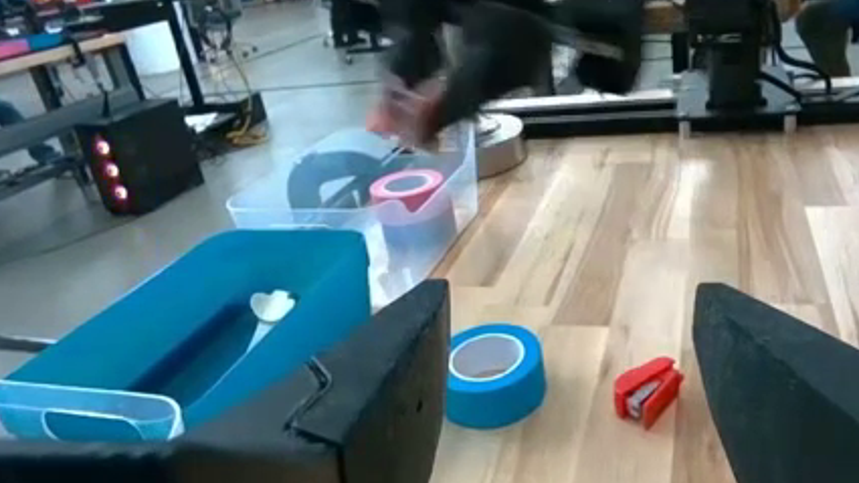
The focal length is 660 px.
Prompt: From the camera's view, which side of the red stapler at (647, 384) faces away from the blue tape roll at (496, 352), right or left, so a sideways reach there won't hit the blue tape roll?
Response: right

Prompt: If the camera pans right, does the red stapler leave the frame later or earlier than whatever is at the centre right now?
Response: later

